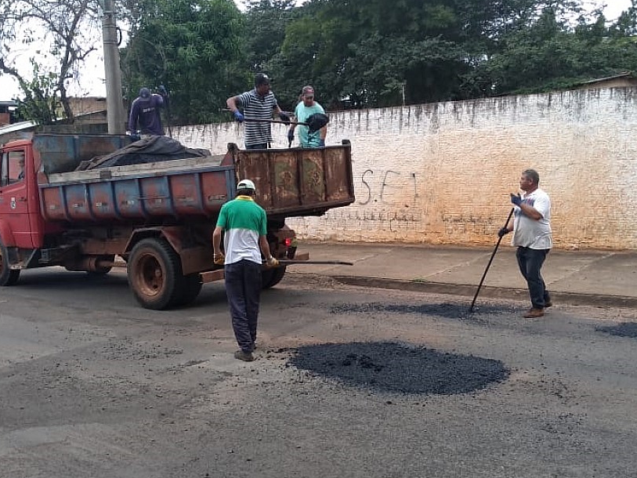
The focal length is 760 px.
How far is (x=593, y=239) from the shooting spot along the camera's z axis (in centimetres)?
1259

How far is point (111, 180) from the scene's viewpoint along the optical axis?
33.3ft

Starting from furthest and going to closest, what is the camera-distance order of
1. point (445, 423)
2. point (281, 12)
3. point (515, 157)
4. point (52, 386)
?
1. point (281, 12)
2. point (515, 157)
3. point (52, 386)
4. point (445, 423)

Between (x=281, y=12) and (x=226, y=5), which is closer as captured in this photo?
(x=226, y=5)

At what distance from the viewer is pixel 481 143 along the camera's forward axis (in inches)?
535

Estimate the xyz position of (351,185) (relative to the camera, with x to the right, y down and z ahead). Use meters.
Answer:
(0.45, -0.74, 10.51)

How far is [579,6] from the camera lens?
26324 millimetres

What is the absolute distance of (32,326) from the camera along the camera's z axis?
9.02m

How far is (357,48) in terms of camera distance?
24.5 m

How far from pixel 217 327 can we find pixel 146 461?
155 inches

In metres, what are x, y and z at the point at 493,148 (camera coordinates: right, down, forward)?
(3.09, -1.60, 13.46)

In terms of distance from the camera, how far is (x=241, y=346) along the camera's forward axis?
7.02 metres

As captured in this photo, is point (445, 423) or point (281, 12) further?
point (281, 12)

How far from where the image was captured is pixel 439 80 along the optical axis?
24.5 metres

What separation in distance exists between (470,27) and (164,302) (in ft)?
61.5

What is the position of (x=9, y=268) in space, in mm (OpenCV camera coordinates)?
(-4950, 471, 12172)

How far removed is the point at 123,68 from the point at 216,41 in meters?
2.92

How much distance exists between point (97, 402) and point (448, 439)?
2744mm

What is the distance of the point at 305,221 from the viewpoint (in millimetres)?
16350

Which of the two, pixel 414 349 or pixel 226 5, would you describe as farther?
pixel 226 5

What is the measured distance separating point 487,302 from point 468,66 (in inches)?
623

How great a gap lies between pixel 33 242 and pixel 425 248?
674 cm

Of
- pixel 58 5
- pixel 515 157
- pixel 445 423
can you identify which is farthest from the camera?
pixel 58 5
